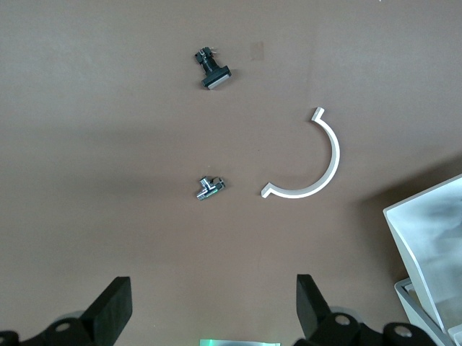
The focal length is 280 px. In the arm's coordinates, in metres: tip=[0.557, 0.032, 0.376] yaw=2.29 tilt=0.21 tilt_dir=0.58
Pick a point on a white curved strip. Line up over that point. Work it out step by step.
White curved strip: pixel (270, 189)
Going straight down, the gripper lands at: (233, 149)
Error right in the picture: about 0.069 m
Error up in the picture: about -0.073 m
Picture right, in the arm's axes = (cos(yaw), sin(yaw)) = (cos(2.29), sin(2.29)) = (-0.659, 0.752)
Picture up, in the arm's axes = (-sin(yaw), cos(yaw)) = (-0.752, -0.659)
Move = error right * picture right + error up * picture up = 0.069 * (-0.659, 0.752) + (-0.073) * (-0.752, -0.659) = (0.009, 0.100) m
New position = tip + move = (0.557, 0.032) + (0.009, 0.100) = (0.566, 0.132) m
Distance to move = sqrt(0.009^2 + 0.100^2) = 0.100 m
Lined up before moving (within 0.02 m)? 0.100 >= 0.02, so no
